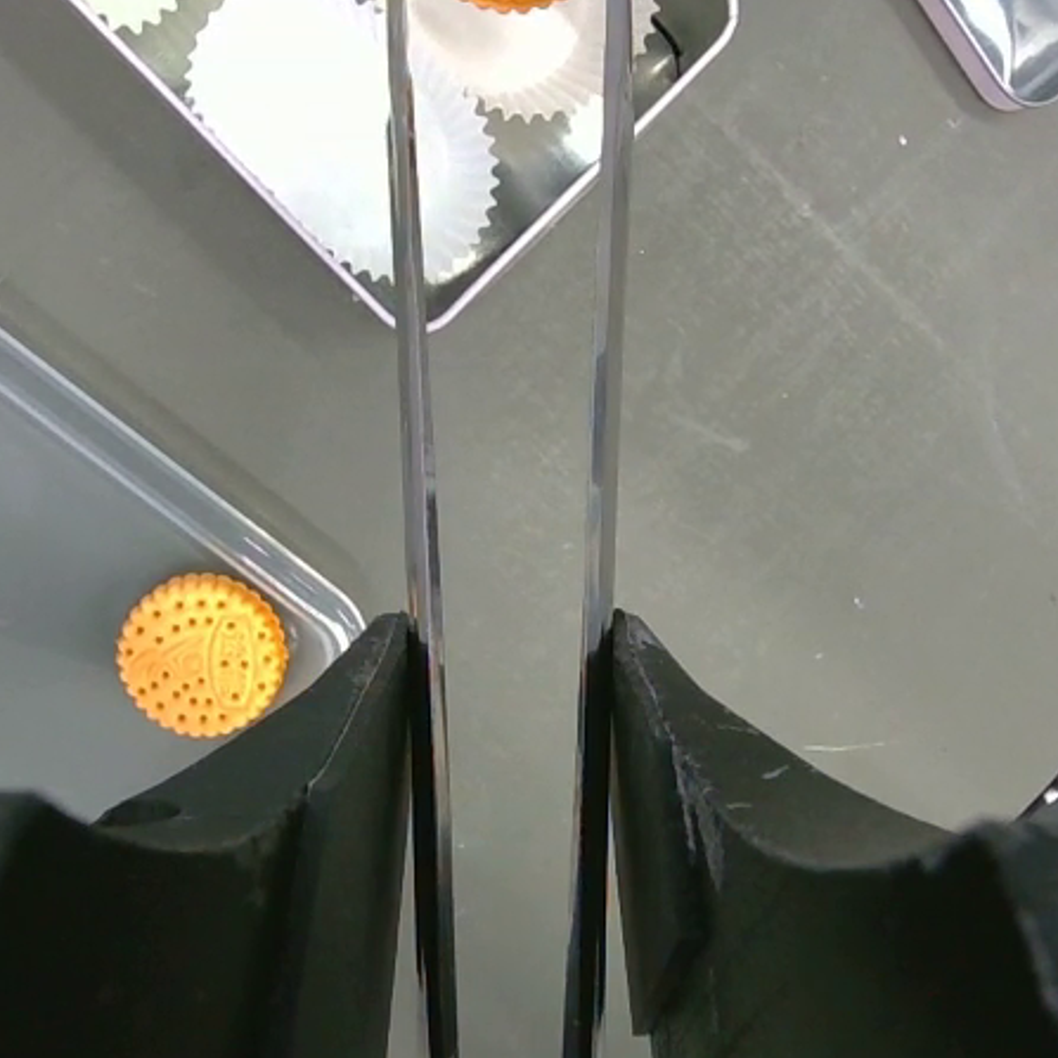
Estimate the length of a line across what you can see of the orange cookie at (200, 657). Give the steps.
Real size ≈ 4.9 cm
Endpoints: (145, 713), (262, 596)
Size in the image = sqrt((262 - 145)^2 + (713 - 596)^2) = 165 px
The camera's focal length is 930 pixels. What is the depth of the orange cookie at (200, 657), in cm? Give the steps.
Depth = focal length * real size / size in the image = 930 * 4.9 / 165 = 27.6 cm
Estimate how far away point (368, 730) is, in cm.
10.0
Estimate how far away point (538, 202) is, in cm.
24.3
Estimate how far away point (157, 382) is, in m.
0.27
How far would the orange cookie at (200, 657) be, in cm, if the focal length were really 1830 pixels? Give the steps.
Depth = focal length * real size / size in the image = 1830 * 4.9 / 165 = 54.3 cm
